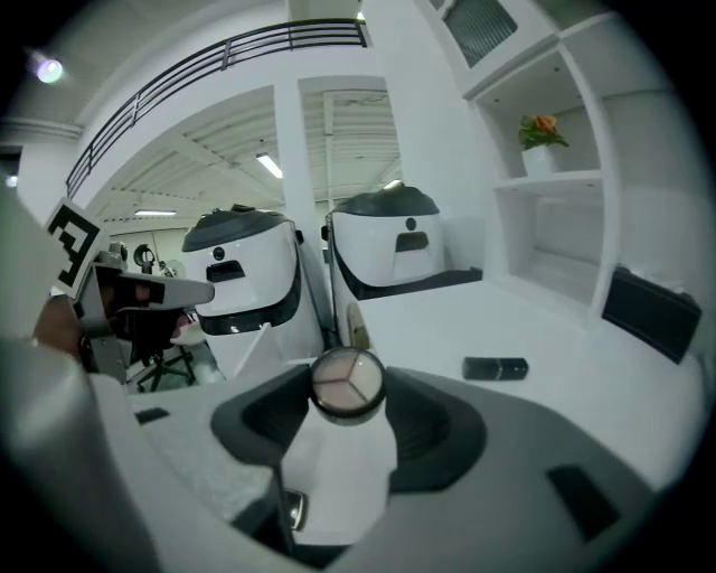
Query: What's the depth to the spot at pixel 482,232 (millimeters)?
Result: Seen from the camera, the spot at pixel 482,232 lies at a depth of 606 millimeters.
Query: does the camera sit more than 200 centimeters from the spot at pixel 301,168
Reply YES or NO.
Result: NO
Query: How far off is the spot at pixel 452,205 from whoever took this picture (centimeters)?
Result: In this image, the depth of the spot at pixel 452,205 is roughly 76.2 centimeters.
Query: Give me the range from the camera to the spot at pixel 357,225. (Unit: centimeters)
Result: The distance between the lens and the spot at pixel 357,225 is 66.0 centimeters.
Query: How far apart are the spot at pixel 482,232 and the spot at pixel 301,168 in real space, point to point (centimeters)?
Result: Taking depth into account, the spot at pixel 482,232 and the spot at pixel 301,168 are 126.6 centimeters apart.
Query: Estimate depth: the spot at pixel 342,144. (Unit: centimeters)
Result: Relative to the camera, the spot at pixel 342,144 sits at a depth of 258.5 centimeters.
